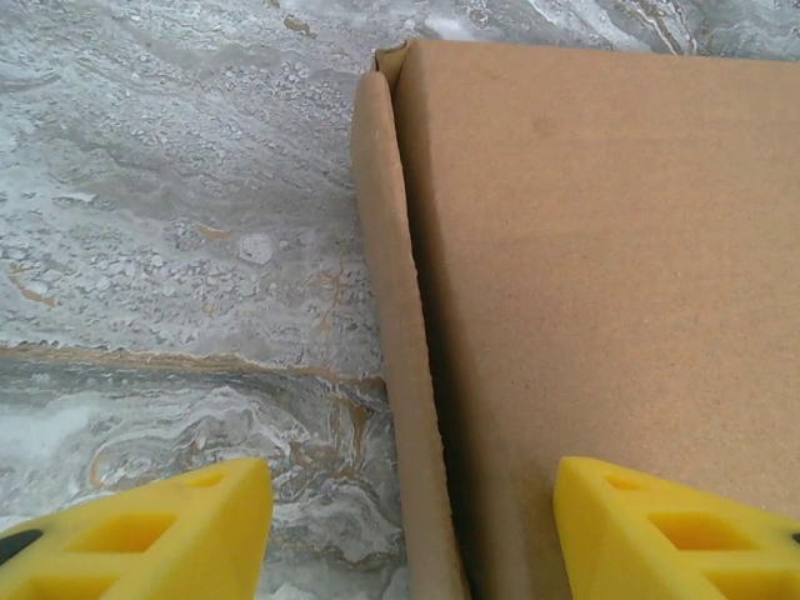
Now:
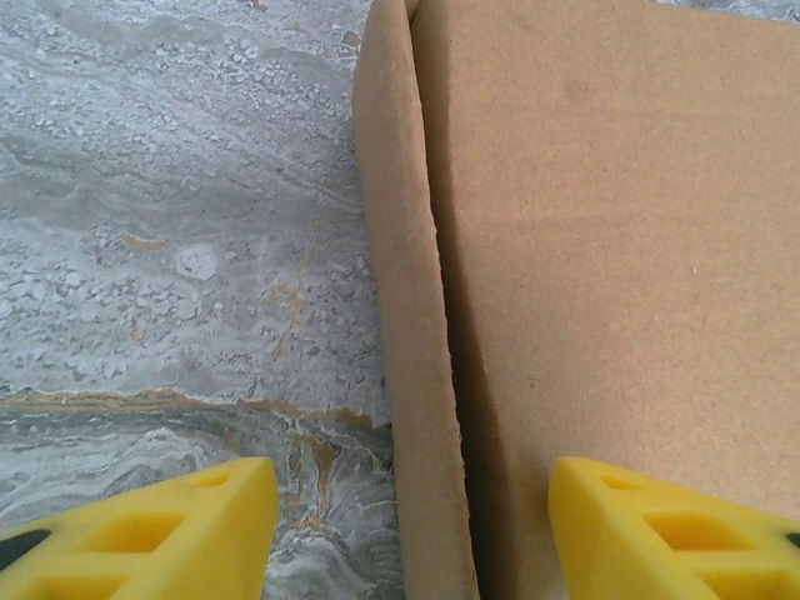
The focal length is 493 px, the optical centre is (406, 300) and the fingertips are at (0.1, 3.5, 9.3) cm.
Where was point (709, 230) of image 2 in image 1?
[689, 238]
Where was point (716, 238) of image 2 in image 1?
[697, 244]
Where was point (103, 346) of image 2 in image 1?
[179, 316]
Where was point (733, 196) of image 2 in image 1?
[708, 207]
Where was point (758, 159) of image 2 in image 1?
[728, 173]
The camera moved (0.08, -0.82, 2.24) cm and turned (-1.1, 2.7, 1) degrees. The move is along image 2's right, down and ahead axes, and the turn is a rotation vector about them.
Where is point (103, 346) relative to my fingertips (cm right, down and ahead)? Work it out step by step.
In image 1: (179, 316)
Lens distortion: small
Without the rotation = (179, 316) rotated by (1.1, -2.7, -1) degrees = (151, 311)
Shift in x = 151 - 103 = 48 px
Pixels from centre = 151 - 406 = -255 px
Depth = (focal length * move right - pixels from centre * move ahead) / shift = (493 * 0.08 - (-255) * 2.24) / 48 = (39.44 - (-571.2)) / 48 = 610.64 / 48 = 12.7 cm
Right of the camera = (x - centre x) * depth / focal length = (103 - 406) * 12.7 / 493 = -7.8 cm
Down from the camera = (y - centre y) * depth / focal length = (346 - 300) * 12.7 / 493 = 1.2 cm
Offset = (right, down, depth) - fingertips = (-7.8, 1.2, 12.7) - (0.1, 3.5, 9.3) = (-7.9, -2.3, 3.4) cm
Between the fingers? no
